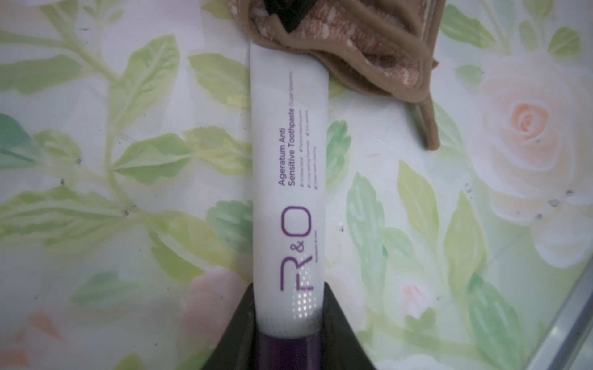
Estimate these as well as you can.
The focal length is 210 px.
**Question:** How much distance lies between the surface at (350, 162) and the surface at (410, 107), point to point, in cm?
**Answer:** Estimated: 5.2 cm.

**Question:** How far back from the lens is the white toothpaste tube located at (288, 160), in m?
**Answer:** Its depth is about 0.096 m.

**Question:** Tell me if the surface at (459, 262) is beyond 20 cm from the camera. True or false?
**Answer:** False.

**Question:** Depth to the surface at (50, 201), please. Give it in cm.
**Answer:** Roughly 9.4 cm from the viewpoint.

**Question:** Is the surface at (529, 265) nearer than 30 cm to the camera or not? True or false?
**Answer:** True.

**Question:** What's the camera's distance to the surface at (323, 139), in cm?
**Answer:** 10.7 cm, roughly.

